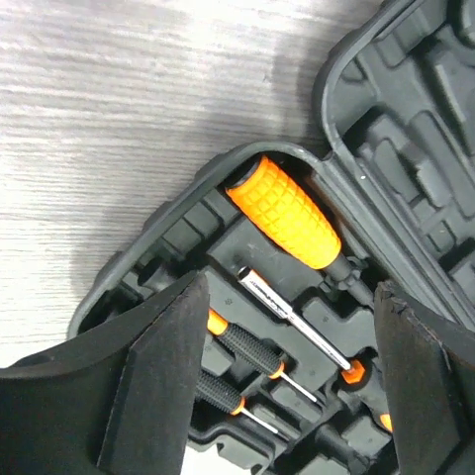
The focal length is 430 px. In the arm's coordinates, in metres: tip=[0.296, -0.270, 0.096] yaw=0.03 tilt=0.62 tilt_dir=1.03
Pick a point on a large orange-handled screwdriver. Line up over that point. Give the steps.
Large orange-handled screwdriver: at (271, 198)
Spot straight below the gripper: (246, 236)
Error right in the image: about 0.009 m
Error up in the image: about 0.021 m
Image right, in the arm's axes = (cos(yaw), sin(yaw)) = (cos(0.03), sin(0.03)) = (1.000, 0.030)
Image up, in the arm's axes = (-sin(yaw), cos(yaw)) = (-0.030, 1.000)
Move = error right * image right + error up * image up = 0.009 * (1.000, 0.030) + 0.021 * (-0.030, 1.000) = (0.008, 0.021) m
Goal = tip + move = (0.296, -0.270) + (0.008, 0.021) = (0.304, -0.249) m
Length of the move = sqrt(0.008^2 + 0.021^2) = 0.022 m
Lined up before moving (within 0.02 m)? 0.022 >= 0.02, so no
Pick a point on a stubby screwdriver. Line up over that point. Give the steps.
Stubby screwdriver: at (241, 341)
Spot straight below the gripper: (246, 236)
Error right in the image: about -0.006 m
Error up in the image: about -0.056 m
Image right, in the arm's axes = (cos(yaw), sin(yaw)) = (cos(0.03), sin(0.03)) = (1.000, 0.030)
Image up, in the arm's axes = (-sin(yaw), cos(yaw)) = (-0.030, 1.000)
Move = error right * image right + error up * image up = -0.006 * (1.000, 0.030) + (-0.056) * (-0.030, 1.000) = (-0.004, -0.056) m
Goal = tip + move = (0.296, -0.270) + (-0.004, -0.056) = (0.292, -0.326) m
Length of the move = sqrt((-0.004)^2 + (-0.056)^2) = 0.056 m
Lined up before moving (within 0.02 m)? 0.056 >= 0.02, so no
